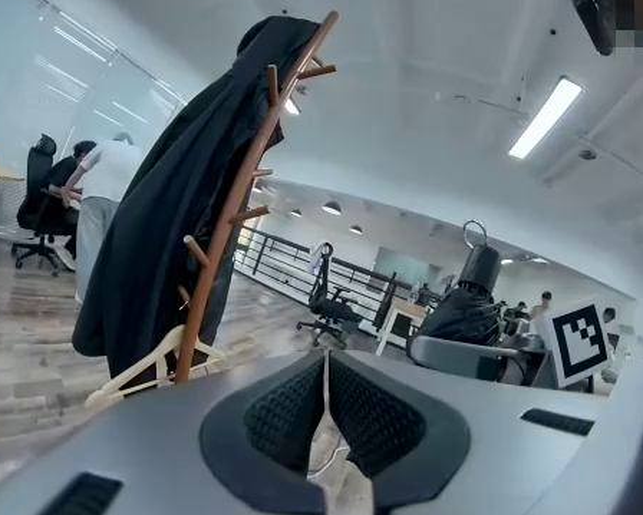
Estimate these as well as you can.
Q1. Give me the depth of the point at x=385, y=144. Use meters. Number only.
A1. 3.587

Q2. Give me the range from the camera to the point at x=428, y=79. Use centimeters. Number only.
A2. 227.9

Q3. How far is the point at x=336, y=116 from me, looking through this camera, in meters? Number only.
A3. 3.604

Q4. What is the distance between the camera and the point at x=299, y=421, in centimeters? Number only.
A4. 8.3

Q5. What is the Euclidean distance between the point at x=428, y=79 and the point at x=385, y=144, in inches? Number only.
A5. 55.0

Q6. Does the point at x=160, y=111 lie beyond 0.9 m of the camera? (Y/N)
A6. Y

